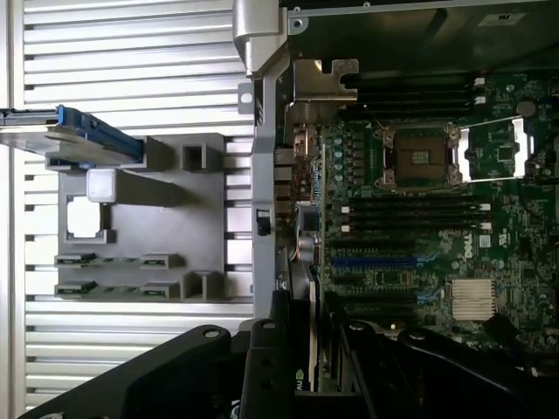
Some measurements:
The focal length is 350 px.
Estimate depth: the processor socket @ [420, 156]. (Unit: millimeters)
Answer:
Depth: 381 mm.
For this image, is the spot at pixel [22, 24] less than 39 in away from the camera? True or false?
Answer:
True
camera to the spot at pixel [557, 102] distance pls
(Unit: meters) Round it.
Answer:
0.37 m.
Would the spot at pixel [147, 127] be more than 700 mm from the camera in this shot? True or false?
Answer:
False
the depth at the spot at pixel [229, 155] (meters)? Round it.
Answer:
The depth is 0.43 m.
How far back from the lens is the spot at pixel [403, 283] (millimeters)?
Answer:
383 mm, roughly.
